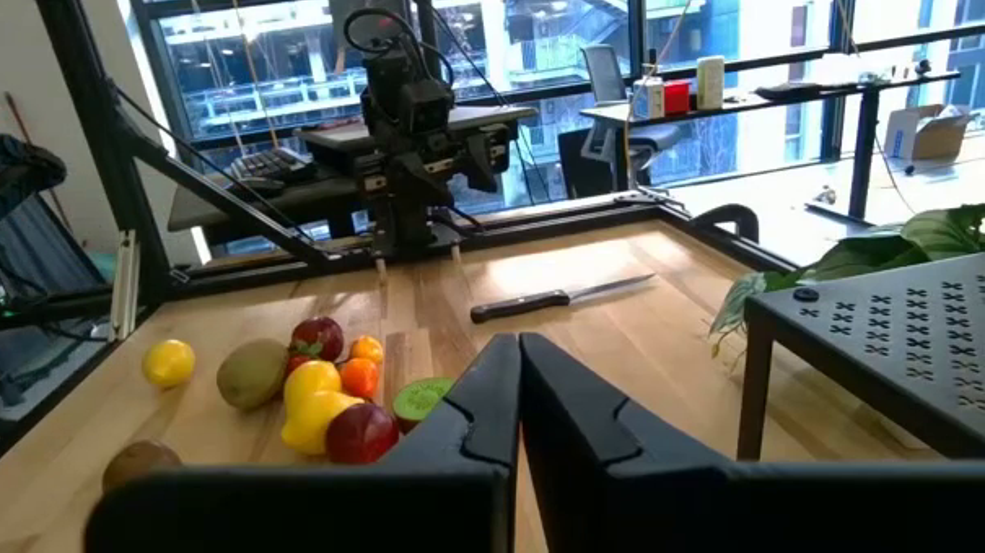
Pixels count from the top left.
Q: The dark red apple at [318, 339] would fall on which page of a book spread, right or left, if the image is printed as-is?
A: left
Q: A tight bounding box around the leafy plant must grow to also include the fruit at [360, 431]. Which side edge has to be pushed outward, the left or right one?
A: left
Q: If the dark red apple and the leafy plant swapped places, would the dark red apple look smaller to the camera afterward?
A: no
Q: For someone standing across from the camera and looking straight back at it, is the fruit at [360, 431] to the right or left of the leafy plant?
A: right
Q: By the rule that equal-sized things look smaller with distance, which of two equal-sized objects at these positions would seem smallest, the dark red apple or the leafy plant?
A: the dark red apple
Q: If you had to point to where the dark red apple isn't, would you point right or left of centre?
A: right
